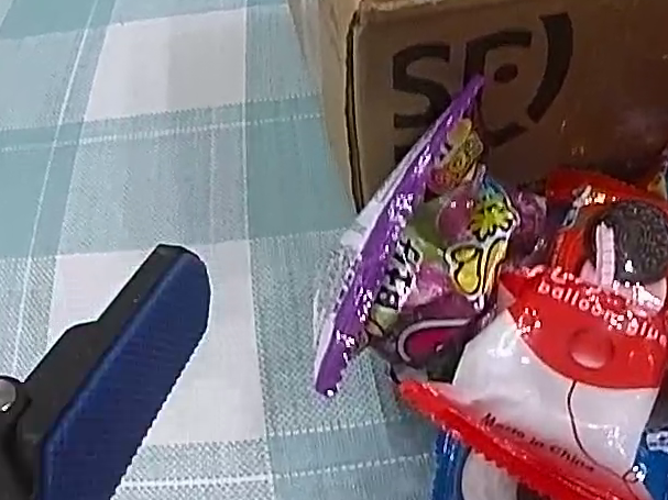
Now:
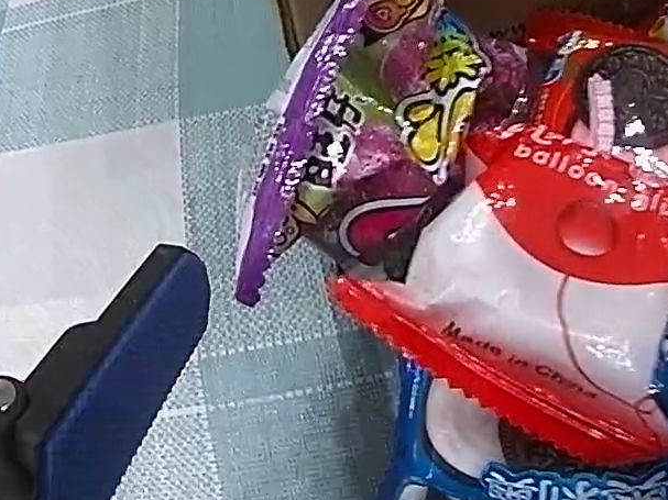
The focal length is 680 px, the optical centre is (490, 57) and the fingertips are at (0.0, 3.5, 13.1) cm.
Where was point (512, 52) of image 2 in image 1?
[535, 203]
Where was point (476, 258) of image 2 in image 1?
[507, 366]
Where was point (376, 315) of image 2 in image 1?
[433, 406]
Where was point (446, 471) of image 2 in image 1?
out of view
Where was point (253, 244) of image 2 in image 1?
[333, 351]
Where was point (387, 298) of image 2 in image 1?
[441, 394]
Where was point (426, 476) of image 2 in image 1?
out of view
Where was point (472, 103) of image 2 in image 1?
[505, 249]
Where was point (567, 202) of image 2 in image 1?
[576, 328]
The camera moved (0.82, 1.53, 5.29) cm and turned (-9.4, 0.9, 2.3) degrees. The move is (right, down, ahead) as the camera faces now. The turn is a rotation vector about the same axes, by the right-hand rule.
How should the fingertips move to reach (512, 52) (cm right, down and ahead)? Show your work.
In image 1: (535, 203)
Lens distortion: too large to triangulate
Estimated depth ≈ 21.5 cm
Right of the camera = (x − centre x) × depth / focal length = (512 − 490) × 21.5 / 680 = 0.7 cm
Down from the camera = (y − centre y) × depth / focal length = (52 − 57) × 21.5 / 680 = -0.2 cm
Offset = (right, down, depth) − fingertips = (0.7, -0.2, 21.5) − (0.0, 3.5, 13.1) = (0.7, -3.7, 8.4) cm
Is that point where the fingertips would close? no
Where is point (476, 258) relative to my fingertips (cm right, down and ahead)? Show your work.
In image 1: (507, 366)
Lens distortion: too large to triangulate
Estimated depth ≈ 14.3 cm
Right of the camera ≈ -0.3 cm
Down from the camera ≈ 4.4 cm
Offset = (right, down, depth) − fingertips = (-0.3, 4.4, 14.3) − (0.0, 3.5, 13.1) = (-0.3, 0.9, 1.2) cm
Is that point where the fingertips would close? maybe
